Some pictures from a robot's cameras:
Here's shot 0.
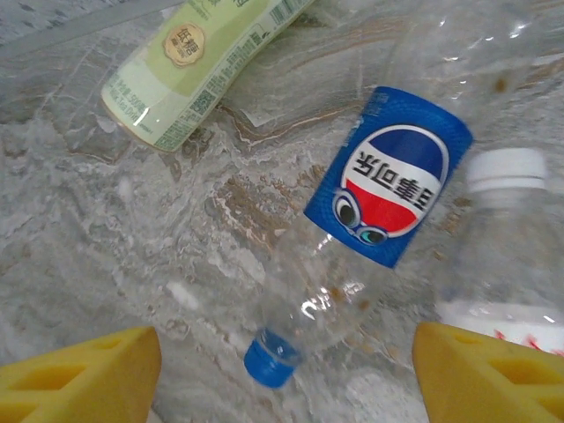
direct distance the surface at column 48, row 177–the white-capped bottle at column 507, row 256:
15.5 in.
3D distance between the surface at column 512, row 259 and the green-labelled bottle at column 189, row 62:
8.2 in.
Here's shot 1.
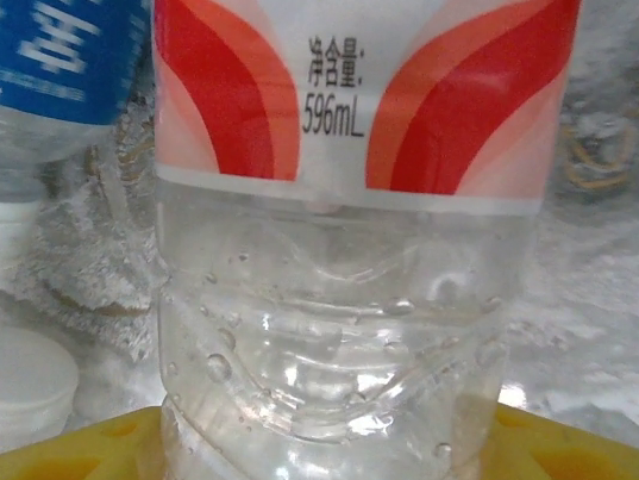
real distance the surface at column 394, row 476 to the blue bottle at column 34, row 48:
4.4 in.
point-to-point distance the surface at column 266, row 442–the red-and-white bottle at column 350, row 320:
0.9 in.
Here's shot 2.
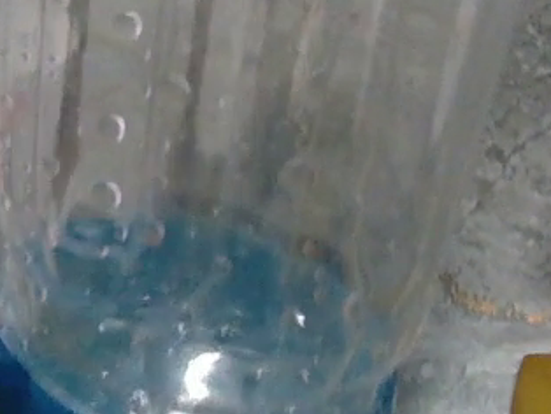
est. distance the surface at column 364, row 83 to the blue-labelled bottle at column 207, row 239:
1.7 in.
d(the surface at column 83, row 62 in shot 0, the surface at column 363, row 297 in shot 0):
14.1 in.
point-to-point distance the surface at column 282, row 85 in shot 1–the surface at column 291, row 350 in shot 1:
1.6 in.
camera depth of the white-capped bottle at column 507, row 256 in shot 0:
5.5 in.
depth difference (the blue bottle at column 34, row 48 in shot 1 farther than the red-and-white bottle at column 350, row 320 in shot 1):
1.0 in.
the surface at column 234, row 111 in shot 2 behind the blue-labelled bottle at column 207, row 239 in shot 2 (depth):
1.0 in.
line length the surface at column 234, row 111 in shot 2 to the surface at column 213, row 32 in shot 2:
0.5 in.
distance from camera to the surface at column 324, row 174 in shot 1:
2.8 in.
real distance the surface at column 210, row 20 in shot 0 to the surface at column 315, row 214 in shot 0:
5.5 in.
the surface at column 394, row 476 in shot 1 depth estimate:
2.8 in.
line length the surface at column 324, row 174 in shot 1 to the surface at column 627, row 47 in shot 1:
4.1 in.
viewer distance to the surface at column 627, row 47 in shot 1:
4.9 in.
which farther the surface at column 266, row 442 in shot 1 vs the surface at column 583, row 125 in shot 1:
The surface at column 583, row 125 in shot 1.
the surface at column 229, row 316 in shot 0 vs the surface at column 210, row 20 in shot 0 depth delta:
1.3 in.
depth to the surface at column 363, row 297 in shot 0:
6.9 in.
